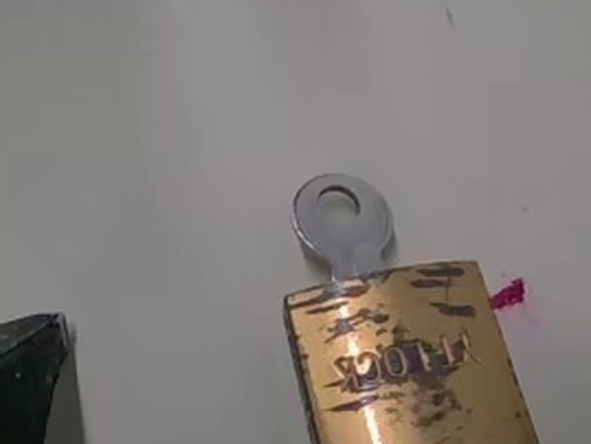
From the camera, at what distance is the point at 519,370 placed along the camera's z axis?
0.342ft

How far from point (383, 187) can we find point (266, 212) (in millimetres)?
16

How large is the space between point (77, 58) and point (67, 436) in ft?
0.183

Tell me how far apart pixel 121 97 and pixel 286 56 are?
2.5 cm

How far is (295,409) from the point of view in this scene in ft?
0.331

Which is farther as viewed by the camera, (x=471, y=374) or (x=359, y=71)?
(x=359, y=71)

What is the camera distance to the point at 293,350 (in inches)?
3.97

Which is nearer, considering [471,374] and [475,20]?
[471,374]

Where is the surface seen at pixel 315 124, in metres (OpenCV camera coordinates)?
(0.003, -0.014, 0.122)

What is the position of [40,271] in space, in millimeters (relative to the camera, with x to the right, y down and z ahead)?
(-32, 6, 109)

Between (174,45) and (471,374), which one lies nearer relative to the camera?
(471,374)

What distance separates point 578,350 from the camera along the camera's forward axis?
4.16 inches

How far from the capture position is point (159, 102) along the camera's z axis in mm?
122

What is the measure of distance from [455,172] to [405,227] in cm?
1.1

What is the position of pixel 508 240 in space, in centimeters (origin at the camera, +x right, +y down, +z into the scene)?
(2.8, 0.2, 11.3)

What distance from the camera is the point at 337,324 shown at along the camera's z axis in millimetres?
97

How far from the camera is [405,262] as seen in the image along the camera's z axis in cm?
11.1

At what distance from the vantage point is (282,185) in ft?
0.381

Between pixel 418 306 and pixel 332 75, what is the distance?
0.042 meters

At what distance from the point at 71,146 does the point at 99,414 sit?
38 millimetres

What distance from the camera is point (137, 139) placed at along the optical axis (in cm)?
11.9
